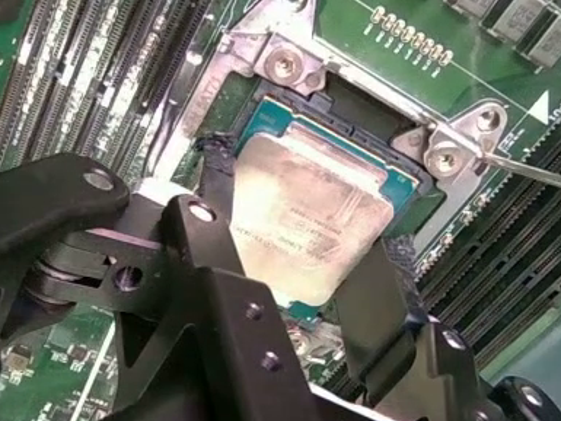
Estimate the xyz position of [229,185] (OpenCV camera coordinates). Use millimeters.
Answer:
(-12, -5, 131)

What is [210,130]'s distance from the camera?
0.145 metres

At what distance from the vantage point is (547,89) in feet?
0.473

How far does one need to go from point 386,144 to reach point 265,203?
0.034m

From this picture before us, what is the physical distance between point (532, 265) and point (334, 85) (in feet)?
0.256

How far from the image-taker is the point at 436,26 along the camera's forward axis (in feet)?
0.447

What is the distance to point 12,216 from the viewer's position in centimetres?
8.4

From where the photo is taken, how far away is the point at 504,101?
145 mm

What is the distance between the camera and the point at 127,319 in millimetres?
107

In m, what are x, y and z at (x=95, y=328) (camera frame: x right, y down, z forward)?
(-0.058, 0.037, 0.178)

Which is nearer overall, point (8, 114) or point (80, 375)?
point (8, 114)

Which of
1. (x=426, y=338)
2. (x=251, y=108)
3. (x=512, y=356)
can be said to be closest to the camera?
(x=426, y=338)

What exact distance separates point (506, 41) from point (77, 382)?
0.162 m

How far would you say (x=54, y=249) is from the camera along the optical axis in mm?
96

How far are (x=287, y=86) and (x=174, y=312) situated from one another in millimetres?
68

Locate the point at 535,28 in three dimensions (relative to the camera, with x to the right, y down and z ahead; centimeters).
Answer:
(5.6, -4.0, 13.3)

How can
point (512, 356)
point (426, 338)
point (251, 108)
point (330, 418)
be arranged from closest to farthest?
point (330, 418)
point (426, 338)
point (251, 108)
point (512, 356)

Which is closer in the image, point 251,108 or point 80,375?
point 251,108

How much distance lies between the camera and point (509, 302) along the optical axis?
6.80 inches

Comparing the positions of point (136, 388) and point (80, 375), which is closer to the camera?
point (136, 388)

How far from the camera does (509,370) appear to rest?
0.186 m

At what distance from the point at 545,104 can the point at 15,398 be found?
18.7 centimetres
